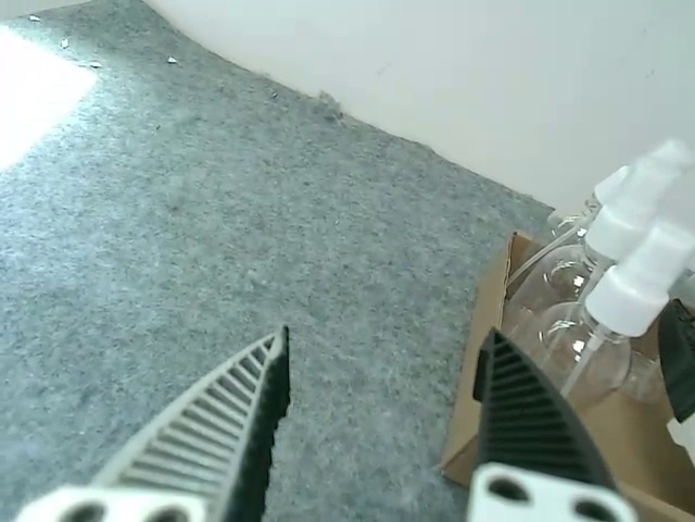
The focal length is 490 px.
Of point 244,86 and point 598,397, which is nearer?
point 598,397

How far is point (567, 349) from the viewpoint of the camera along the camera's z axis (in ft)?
0.67

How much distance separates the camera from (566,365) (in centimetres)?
20.6

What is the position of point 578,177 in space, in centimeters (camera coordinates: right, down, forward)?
(21.3, -7.9, 45.0)

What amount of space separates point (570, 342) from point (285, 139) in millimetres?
320

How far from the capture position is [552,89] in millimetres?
418

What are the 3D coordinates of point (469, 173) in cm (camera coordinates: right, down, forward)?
(12.0, -8.8, 47.6)

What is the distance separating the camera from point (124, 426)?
232 mm

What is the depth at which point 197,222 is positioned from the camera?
34.3 centimetres

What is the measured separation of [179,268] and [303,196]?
122mm

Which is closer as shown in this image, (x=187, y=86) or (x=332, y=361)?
(x=332, y=361)

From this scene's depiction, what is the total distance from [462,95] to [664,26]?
15.9cm

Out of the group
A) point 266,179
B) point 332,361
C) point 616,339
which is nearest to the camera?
point 616,339

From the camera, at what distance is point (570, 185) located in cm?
45.7

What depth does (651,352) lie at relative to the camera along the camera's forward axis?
33.6cm

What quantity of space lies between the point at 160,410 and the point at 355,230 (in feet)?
0.63

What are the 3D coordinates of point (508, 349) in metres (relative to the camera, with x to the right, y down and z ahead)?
(0.038, 0.020, 0.116)

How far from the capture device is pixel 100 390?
24.2 cm

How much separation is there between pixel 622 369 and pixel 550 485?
0.15 m

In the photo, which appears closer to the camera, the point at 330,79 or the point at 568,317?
the point at 568,317

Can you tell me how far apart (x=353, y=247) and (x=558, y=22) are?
24.4cm

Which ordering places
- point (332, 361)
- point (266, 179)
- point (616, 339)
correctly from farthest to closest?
1. point (266, 179)
2. point (332, 361)
3. point (616, 339)

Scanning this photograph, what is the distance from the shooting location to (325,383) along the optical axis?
0.894ft
